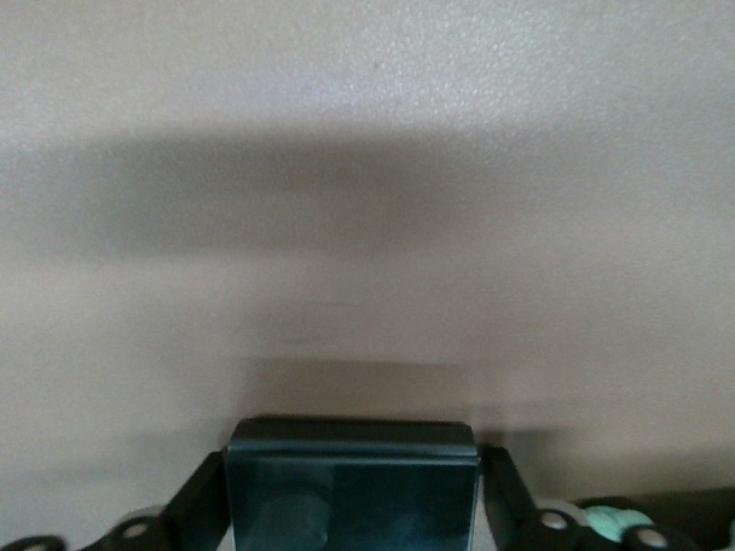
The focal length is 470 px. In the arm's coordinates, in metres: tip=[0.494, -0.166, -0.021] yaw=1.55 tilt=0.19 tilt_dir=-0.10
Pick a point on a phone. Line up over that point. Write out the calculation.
Phone: pixel (351, 502)
Going straight down, the gripper lands at: (359, 462)
Error right in the picture: about 0.000 m
Error up in the picture: about 0.010 m (measured parallel to the ground, though from here the point appears below the landing spot)
Picture right, in the arm's axes = (cos(yaw), sin(yaw)) = (cos(1.55), sin(1.55)) = (0.021, 1.000)
Picture up, in the arm's axes = (-sin(yaw), cos(yaw)) = (-1.000, 0.021)
Move = error right * picture right + error up * picture up = 0.000 * (0.021, 1.000) + 0.010 * (-1.000, 0.021) = (-0.010, 0.000) m
Goal = tip + move = (0.494, -0.166) + (-0.010, 0.000) = (0.484, -0.166) m
Length of the move = sqrt((-0.010)^2 + 0.000^2) = 0.010 m
Lined up to begin with (within 0.02 m)? 0.010 < 0.02, so yes
